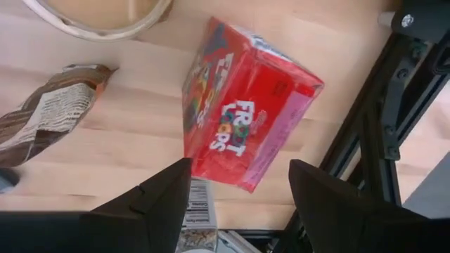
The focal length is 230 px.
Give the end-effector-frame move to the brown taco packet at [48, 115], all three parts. 4.5 inches left / 0.6 inches up / 1.3 inches forward
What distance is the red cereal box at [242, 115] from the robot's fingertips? 1.0 inches
